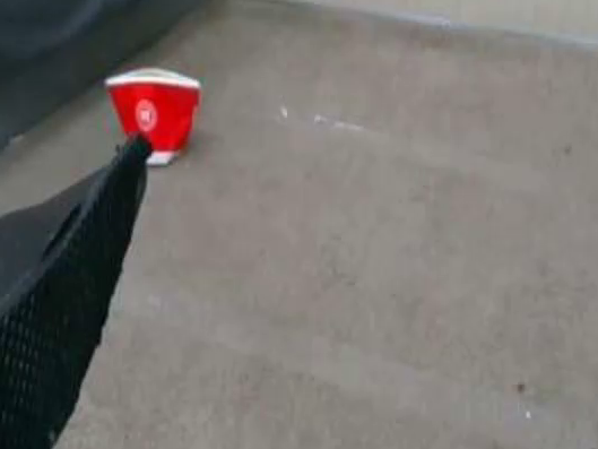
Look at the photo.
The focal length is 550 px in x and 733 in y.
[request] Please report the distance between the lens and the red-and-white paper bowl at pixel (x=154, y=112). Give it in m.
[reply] 0.889m
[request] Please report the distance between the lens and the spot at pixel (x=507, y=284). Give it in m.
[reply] 0.681m
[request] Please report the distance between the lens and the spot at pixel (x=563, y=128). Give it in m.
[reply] 0.919m
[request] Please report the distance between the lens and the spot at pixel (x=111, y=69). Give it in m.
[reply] 1.151m
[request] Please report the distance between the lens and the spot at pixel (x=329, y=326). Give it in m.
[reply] 0.656m
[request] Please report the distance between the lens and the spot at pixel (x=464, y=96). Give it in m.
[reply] 1.011m
